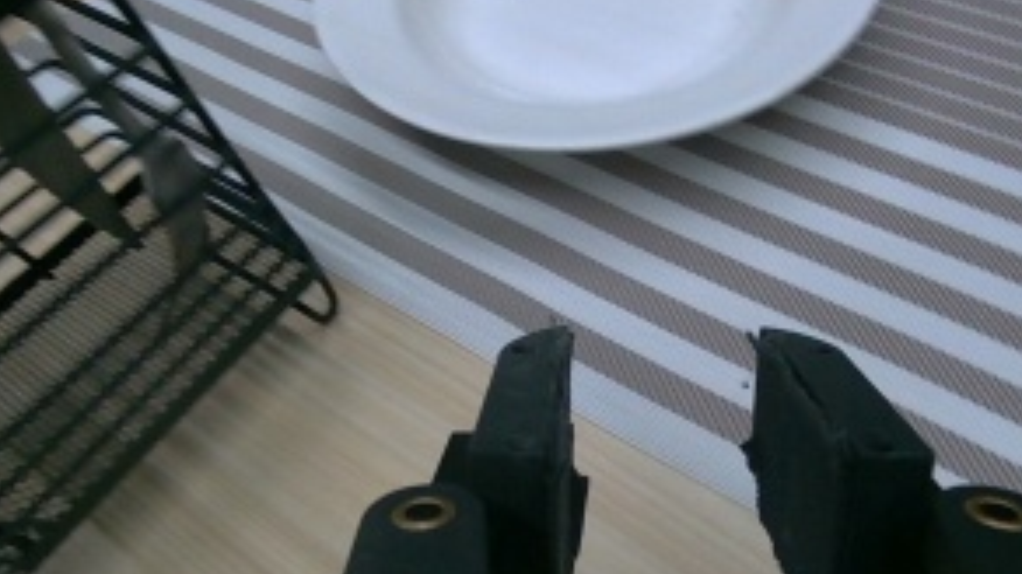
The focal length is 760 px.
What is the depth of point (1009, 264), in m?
0.23
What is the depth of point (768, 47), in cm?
25.5
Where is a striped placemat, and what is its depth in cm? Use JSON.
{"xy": [939, 215], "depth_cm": 24.5}
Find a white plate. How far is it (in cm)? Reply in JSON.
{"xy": [540, 33], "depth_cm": 29.9}
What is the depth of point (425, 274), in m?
0.25
